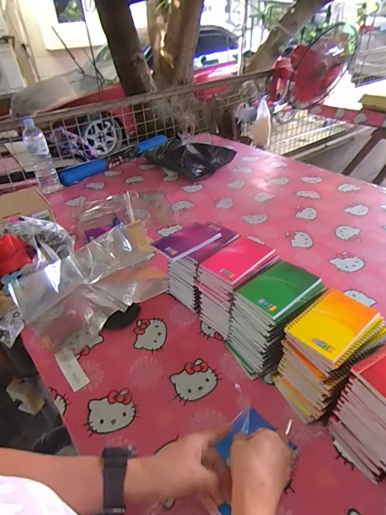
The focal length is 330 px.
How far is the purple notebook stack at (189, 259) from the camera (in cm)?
74.0
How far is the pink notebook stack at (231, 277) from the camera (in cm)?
67.7
